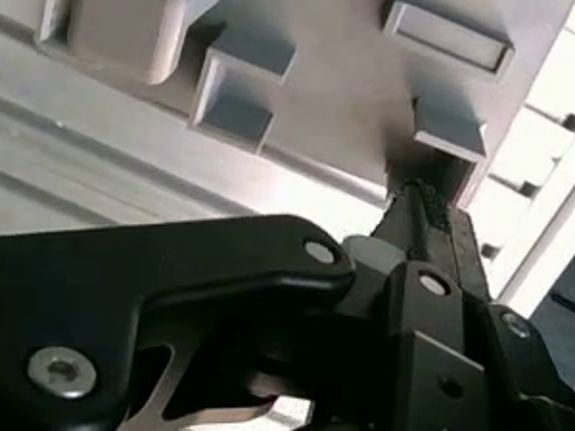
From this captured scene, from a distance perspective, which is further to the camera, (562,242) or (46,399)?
(562,242)

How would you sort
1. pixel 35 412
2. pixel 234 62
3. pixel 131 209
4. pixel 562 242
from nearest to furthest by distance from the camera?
pixel 35 412 → pixel 234 62 → pixel 562 242 → pixel 131 209

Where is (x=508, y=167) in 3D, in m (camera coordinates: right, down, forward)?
(0.111, -0.024, 0.373)

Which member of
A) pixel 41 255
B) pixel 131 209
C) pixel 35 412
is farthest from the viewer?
pixel 131 209

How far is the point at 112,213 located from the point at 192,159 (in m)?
0.056

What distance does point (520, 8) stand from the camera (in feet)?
1.091

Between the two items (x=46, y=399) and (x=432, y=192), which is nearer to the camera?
(x=46, y=399)

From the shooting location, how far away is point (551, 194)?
1.231 feet

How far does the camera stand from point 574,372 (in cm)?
140.6

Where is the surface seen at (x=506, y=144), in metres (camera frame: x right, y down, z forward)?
(0.108, -0.035, 0.368)

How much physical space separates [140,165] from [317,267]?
300 mm

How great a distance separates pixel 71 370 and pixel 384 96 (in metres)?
0.298

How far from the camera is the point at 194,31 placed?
0.359 metres

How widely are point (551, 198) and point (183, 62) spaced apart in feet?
0.629

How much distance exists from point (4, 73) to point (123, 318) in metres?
0.332

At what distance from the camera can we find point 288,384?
11.1 centimetres

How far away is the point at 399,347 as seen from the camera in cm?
9.7

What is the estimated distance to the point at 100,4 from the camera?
21.7 centimetres

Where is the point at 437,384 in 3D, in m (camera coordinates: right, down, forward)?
(0.019, 0.021, 0.092)

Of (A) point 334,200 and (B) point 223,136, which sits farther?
(A) point 334,200

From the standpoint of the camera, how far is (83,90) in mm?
385

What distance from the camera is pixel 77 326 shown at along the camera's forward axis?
8.3 centimetres

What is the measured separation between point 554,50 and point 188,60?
0.169 m
